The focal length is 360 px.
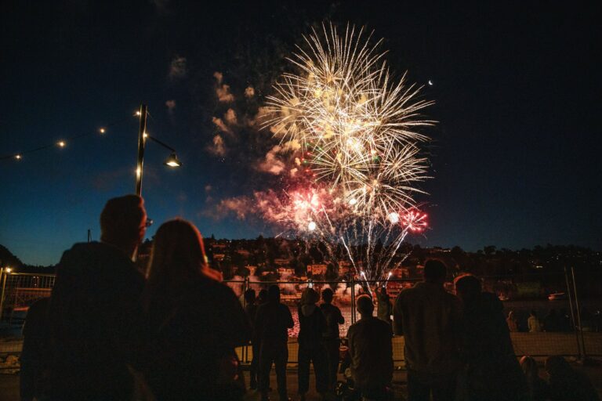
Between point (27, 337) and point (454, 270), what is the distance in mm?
8870

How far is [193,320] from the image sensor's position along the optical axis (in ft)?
6.09

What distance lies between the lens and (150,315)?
6.06 ft

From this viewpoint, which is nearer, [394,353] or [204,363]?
[204,363]

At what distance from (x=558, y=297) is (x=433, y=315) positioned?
95.6 metres

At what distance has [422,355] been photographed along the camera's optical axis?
3.52 m

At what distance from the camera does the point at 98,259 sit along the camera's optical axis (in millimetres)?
1854

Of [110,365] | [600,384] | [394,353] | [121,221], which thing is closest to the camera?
[110,365]

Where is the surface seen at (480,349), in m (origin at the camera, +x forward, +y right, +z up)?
(3.39, 1.70, -1.42)

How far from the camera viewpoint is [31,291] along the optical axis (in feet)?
35.0

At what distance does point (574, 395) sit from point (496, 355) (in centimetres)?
133

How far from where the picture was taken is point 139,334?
1813 mm

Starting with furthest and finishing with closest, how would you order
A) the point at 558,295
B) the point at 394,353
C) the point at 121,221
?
the point at 558,295 → the point at 394,353 → the point at 121,221

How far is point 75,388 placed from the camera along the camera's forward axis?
173 cm

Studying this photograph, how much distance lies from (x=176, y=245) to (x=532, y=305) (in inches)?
3387

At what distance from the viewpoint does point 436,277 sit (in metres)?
3.76

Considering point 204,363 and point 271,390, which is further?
point 271,390

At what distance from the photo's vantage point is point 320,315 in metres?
6.39

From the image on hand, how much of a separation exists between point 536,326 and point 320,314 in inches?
428

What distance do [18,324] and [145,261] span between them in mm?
30888

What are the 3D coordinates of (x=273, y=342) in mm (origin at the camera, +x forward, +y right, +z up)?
(5891, -461, -2355)

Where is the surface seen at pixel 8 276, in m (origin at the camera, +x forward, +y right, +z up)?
(9.71, -7.99, -2.09)

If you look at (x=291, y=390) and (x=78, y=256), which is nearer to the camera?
(x=78, y=256)
